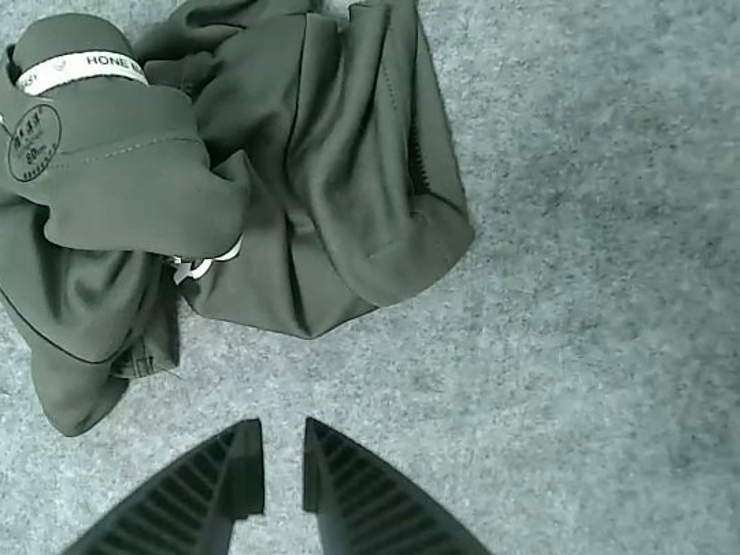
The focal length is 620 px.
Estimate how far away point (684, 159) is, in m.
0.201
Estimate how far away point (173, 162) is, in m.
0.171
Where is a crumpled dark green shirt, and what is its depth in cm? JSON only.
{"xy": [274, 192], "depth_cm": 20.5}
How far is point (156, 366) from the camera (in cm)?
22.8
